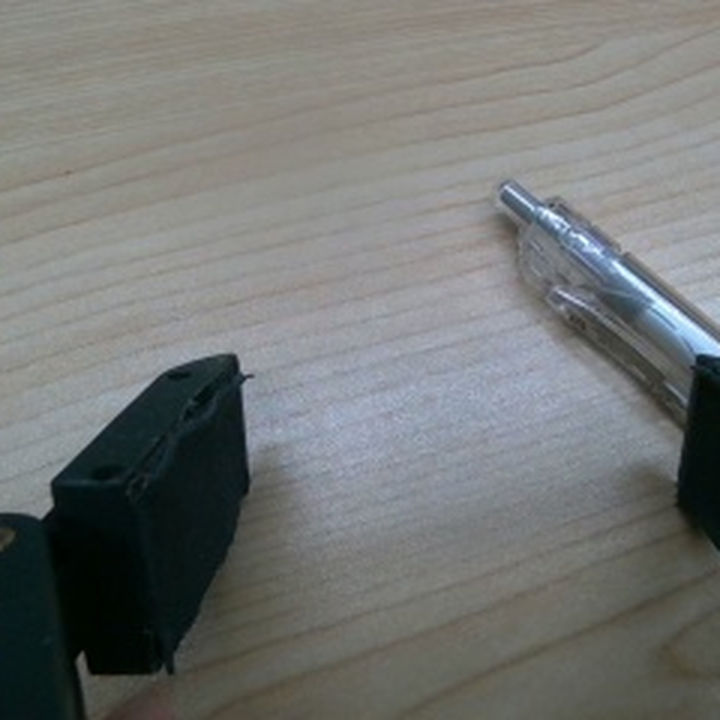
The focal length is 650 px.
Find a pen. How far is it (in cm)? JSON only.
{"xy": [616, 295], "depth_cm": 11.3}
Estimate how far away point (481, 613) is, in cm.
9.6
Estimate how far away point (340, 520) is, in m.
0.102
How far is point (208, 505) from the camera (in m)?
0.077
